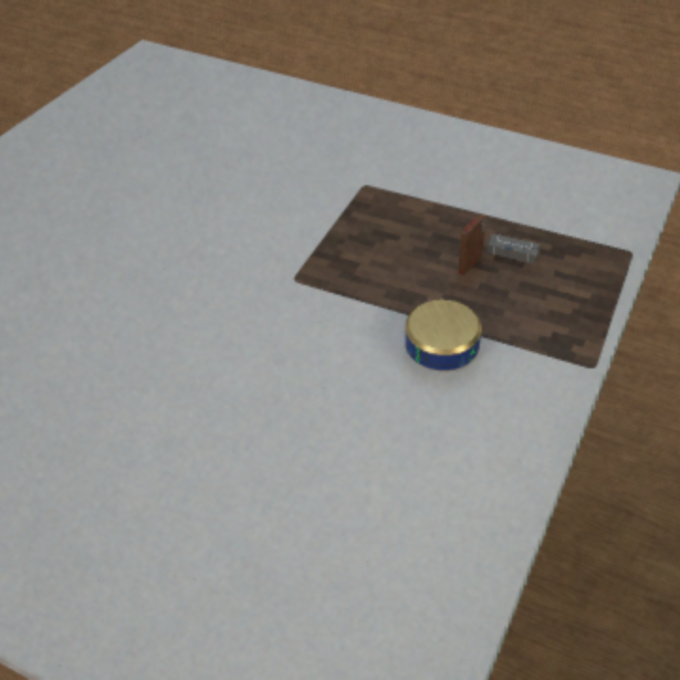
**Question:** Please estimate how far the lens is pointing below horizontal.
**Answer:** Roughly 46°

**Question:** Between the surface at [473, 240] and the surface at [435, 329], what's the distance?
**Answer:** Roughly 0.149m

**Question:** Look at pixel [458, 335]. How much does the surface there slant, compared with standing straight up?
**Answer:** Roughly 89°

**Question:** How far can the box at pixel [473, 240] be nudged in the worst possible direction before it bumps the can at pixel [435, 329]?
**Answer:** Roughly 0.079m

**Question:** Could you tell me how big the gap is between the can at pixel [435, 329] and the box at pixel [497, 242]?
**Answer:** Roughly 0.130m

